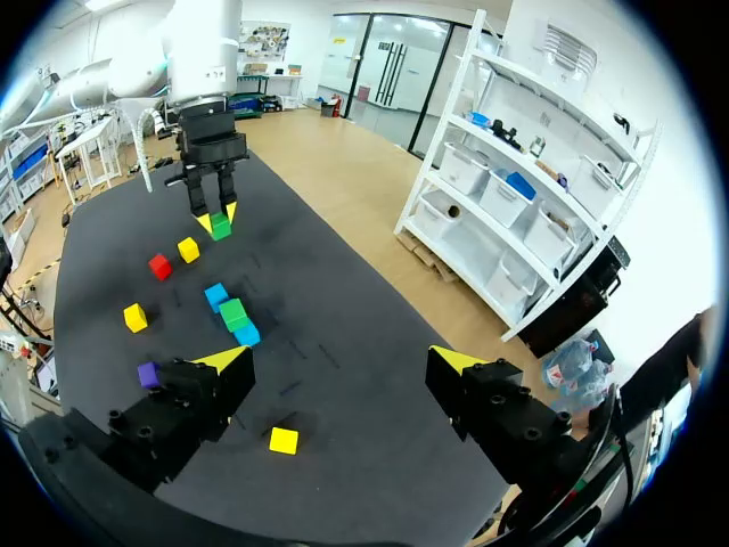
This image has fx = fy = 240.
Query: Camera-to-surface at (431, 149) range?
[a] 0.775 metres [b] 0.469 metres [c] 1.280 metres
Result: [c]
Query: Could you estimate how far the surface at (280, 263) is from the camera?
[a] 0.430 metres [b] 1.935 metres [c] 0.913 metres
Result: [a]
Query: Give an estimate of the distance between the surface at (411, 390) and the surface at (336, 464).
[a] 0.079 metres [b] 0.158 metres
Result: [b]
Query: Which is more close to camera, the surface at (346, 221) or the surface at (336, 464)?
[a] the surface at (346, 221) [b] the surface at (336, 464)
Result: [b]
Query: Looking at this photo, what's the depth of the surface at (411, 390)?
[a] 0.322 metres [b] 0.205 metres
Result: [a]
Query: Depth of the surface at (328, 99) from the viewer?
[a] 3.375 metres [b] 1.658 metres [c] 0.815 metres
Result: [a]
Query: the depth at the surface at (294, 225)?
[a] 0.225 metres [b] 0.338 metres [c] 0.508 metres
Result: [c]
